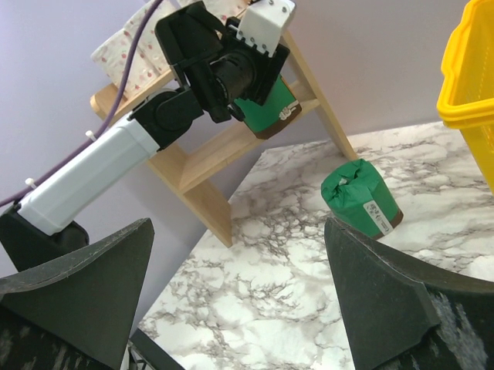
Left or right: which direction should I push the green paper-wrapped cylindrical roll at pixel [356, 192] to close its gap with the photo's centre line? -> left
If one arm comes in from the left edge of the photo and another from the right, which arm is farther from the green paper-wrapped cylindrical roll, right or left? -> left
